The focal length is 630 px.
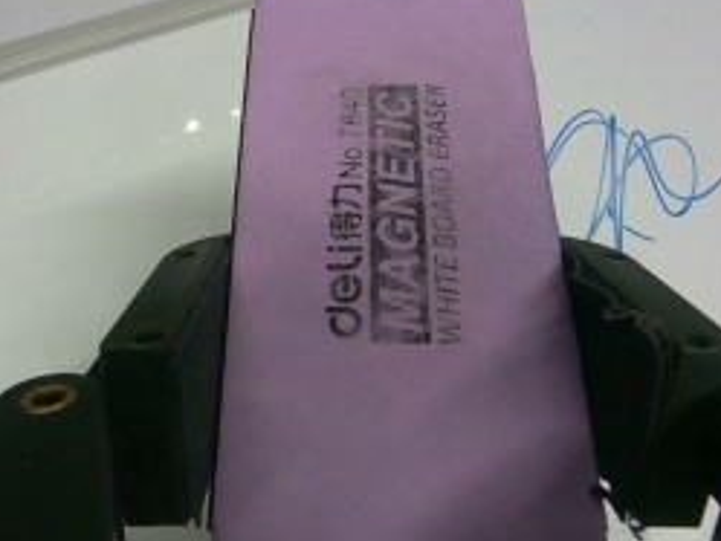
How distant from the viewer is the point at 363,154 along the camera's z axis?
9.9 cm

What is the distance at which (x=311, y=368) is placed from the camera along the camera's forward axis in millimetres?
86

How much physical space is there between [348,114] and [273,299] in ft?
0.111

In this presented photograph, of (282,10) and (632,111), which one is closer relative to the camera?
(282,10)

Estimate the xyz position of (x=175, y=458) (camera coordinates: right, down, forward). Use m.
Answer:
(-0.022, 0.022, 0.073)

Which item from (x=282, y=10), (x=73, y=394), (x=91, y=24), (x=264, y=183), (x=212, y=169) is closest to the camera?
(x=73, y=394)

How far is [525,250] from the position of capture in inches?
3.71

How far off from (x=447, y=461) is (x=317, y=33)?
78 mm

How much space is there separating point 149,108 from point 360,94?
5.12 inches

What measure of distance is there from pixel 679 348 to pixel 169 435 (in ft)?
0.191

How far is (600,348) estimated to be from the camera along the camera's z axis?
0.276ft

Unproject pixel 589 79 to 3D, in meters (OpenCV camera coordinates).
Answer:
(0.091, -0.076, 0.252)

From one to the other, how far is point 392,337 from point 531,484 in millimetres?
26

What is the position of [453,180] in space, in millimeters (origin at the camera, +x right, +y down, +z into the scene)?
(14, -14, 98)

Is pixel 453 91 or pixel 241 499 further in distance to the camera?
pixel 453 91

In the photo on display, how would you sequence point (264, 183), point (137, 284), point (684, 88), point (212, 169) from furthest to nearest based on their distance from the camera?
point (684, 88)
point (212, 169)
point (137, 284)
point (264, 183)

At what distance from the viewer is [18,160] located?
0.627 ft

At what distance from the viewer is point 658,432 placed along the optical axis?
2.90 inches

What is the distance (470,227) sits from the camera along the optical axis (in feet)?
0.310

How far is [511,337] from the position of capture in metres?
0.089

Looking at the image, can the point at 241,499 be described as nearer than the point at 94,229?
Yes

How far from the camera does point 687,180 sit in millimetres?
230

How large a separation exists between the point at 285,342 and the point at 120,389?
0.024 metres
